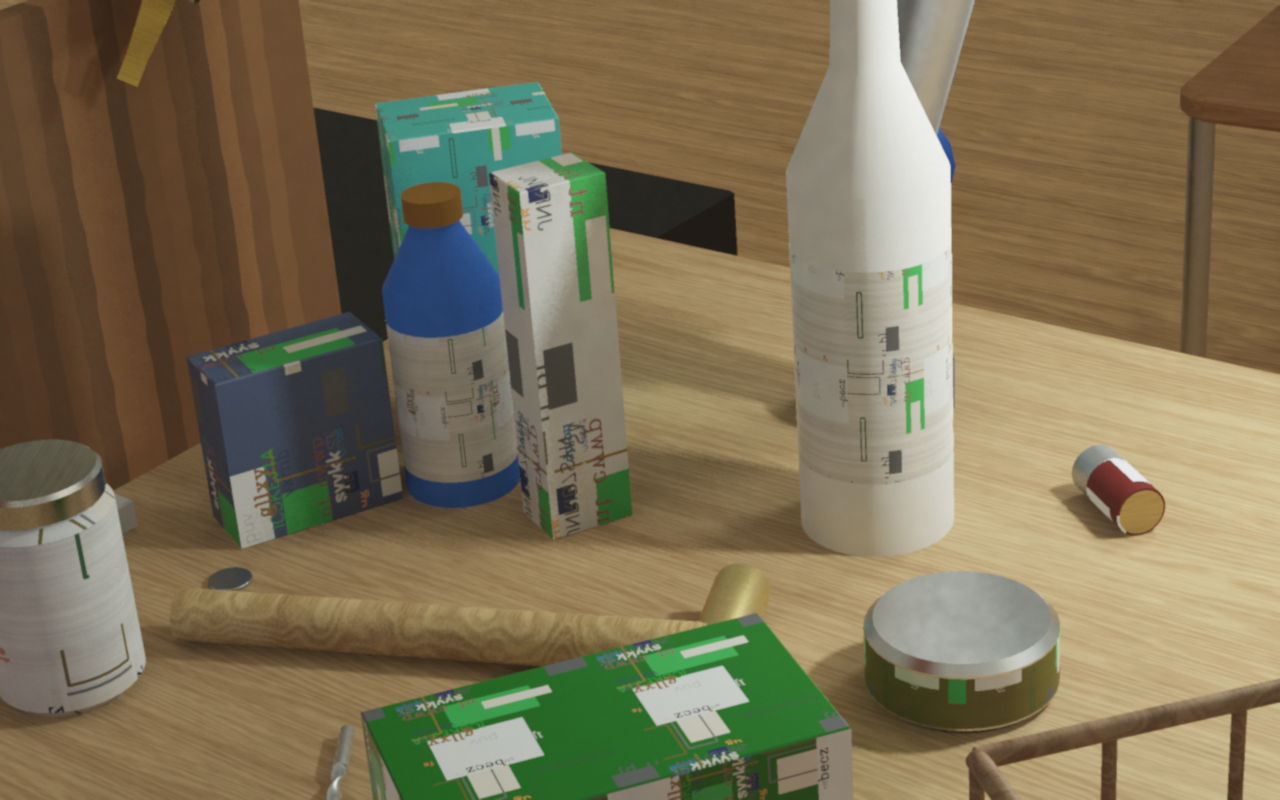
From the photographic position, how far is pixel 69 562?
102.6 centimetres

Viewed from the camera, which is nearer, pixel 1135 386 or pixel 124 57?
pixel 1135 386

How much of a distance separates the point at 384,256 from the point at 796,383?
1.403 m

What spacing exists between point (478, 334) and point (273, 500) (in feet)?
0.441

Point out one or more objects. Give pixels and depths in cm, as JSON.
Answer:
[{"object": "box", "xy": [296, 428], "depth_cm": 118.0}, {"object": "can", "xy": [962, 651], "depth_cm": 99.5}]

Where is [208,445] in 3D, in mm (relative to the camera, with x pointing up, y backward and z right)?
(-23, -1192, -219)

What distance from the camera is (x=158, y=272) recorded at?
5.275 feet

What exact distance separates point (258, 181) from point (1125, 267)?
69.94 inches

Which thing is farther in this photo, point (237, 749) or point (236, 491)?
point (236, 491)

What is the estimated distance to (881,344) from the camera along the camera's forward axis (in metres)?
1.091

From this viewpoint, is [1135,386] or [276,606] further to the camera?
[1135,386]

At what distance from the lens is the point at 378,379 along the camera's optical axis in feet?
3.916

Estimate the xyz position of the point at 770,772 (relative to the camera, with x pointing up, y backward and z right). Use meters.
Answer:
(-0.142, -0.895, 0.050)

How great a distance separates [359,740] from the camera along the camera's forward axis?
1.029 meters

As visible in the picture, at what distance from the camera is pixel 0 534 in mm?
1020

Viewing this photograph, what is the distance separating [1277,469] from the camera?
1192mm

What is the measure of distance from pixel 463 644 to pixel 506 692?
0.131 meters

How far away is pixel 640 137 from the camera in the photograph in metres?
3.778
